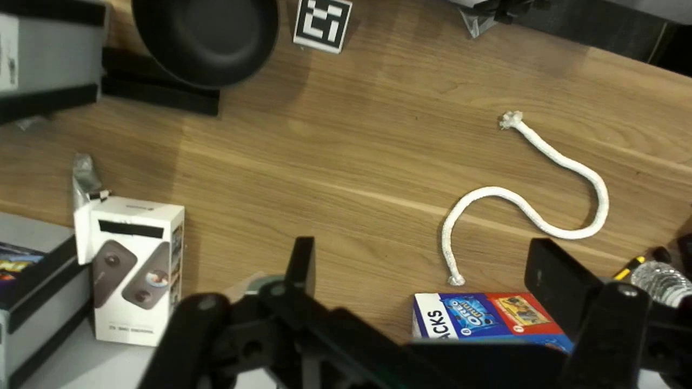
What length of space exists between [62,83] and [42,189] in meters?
0.230

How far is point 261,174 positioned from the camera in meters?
0.601

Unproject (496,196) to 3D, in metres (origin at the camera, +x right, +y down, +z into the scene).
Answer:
(0.233, 0.000, 0.626)

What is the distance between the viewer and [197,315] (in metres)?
0.101

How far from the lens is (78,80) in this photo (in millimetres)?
487

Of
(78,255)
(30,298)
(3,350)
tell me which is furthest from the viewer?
(78,255)

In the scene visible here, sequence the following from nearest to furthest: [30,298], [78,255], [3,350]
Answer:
[3,350] < [30,298] < [78,255]

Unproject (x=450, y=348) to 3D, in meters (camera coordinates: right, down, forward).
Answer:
(0.024, 0.036, 0.095)

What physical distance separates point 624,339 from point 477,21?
52.0 cm

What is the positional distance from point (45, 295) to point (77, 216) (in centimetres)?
10.9

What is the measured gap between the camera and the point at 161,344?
0.091 metres

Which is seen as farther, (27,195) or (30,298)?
(27,195)

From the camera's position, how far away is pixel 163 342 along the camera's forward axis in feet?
0.302

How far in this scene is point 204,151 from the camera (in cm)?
58.7

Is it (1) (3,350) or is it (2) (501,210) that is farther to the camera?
(2) (501,210)

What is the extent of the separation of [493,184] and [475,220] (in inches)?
2.58

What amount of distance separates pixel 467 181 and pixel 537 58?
195 millimetres

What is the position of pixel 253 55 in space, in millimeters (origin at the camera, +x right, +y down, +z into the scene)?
(-123, -184, 517)

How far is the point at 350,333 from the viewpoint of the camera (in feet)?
0.292

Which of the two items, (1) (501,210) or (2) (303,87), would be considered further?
(1) (501,210)

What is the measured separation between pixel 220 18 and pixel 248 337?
1.633ft

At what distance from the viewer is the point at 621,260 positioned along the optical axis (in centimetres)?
67.5

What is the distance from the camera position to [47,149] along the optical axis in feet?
1.903
